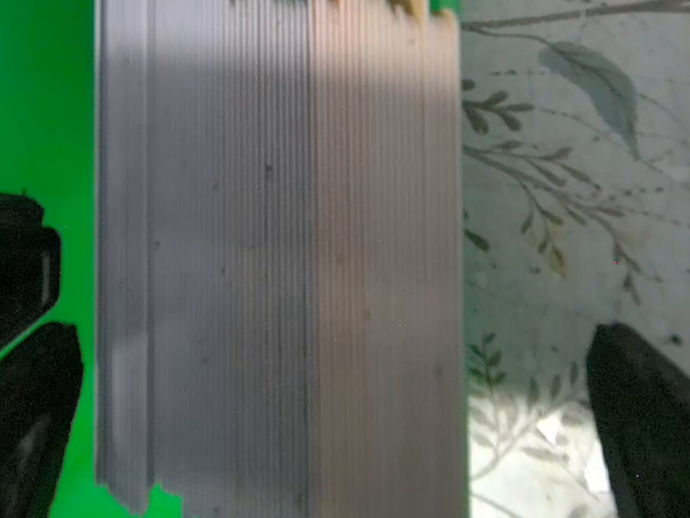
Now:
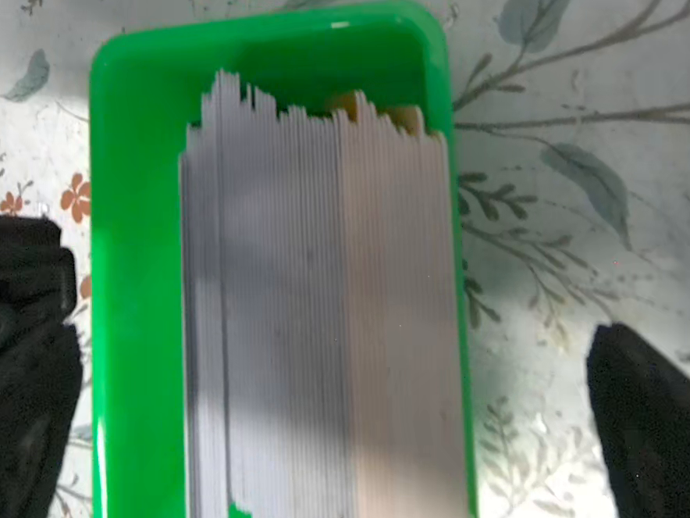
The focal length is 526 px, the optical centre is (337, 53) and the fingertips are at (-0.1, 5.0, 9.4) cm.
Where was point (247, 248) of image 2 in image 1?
[184, 160]
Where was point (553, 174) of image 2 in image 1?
[552, 77]
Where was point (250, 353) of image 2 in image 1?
[183, 295]
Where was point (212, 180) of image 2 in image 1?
[140, 74]
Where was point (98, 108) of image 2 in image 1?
out of view
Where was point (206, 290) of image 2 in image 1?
[127, 214]
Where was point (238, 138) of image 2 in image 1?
[177, 20]
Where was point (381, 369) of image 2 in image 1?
[358, 313]
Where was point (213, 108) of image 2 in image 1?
out of view
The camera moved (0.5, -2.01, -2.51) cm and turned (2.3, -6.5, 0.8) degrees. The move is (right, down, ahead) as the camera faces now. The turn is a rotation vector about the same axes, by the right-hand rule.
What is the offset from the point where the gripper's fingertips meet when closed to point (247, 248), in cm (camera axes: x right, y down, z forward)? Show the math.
In image 1: (184, 160)
Lens distortion: small, but non-square pixels can throw off triangulation
Depth ≈ 11.1 cm
Right of the camera ≈ -1.9 cm
Down from the camera ≈ 3.8 cm
From the fingertips = (right, down, depth) − fingertips = (-1.9, 3.8, 11.1) − (-0.1, 5.0, 9.4) = (-1.8, -1.2, 1.7) cm
Would the fingertips close on that exact spot? no
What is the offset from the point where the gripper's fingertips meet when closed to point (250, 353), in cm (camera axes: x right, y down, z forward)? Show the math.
In image 1: (183, 295)
Lens distortion: small, but non-square pixels can throw off triangulation
Depth ≈ 10.9 cm
Right of the camera ≈ -1.8 cm
Down from the camera ≈ 5.8 cm
From the fingertips = (right, down, depth) − fingertips = (-1.8, 5.8, 10.9) − (-0.1, 5.0, 9.4) = (-1.7, 0.8, 1.5) cm
Would the fingertips close on that exact spot? maybe
